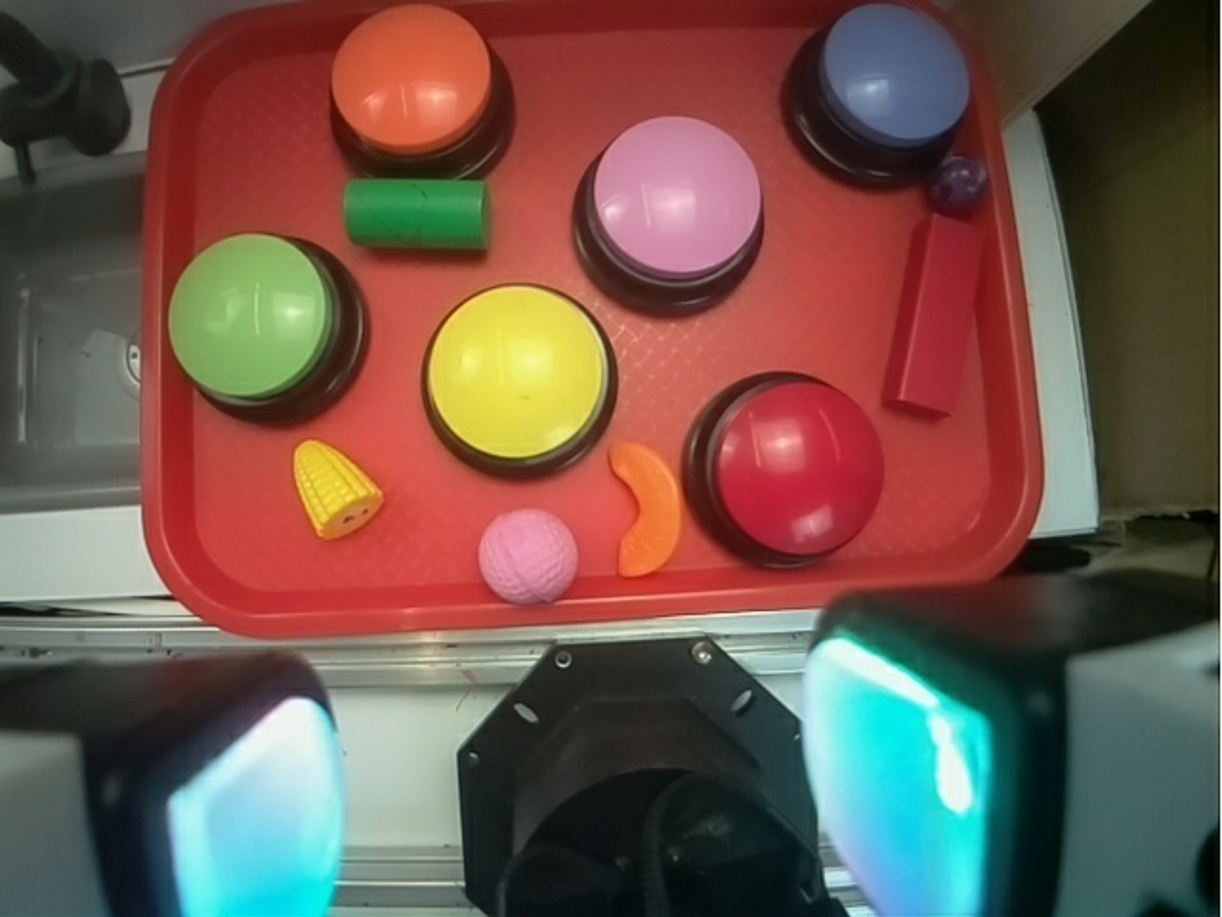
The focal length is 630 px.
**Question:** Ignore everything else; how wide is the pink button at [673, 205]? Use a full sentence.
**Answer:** The physical width of the pink button at [673, 205] comes out to 72 mm.

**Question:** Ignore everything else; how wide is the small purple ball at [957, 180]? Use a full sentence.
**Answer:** The physical width of the small purple ball at [957, 180] comes out to 27 mm.

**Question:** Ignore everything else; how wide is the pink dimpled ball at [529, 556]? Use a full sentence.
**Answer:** The physical width of the pink dimpled ball at [529, 556] comes out to 40 mm.

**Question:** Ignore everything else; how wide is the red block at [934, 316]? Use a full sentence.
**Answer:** The physical width of the red block at [934, 316] comes out to 33 mm.

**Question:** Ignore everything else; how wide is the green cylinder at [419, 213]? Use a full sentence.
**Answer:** The physical width of the green cylinder at [419, 213] comes out to 29 mm.

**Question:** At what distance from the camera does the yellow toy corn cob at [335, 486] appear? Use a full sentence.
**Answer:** From the viewpoint of this photo, the yellow toy corn cob at [335, 486] is 258 mm away.

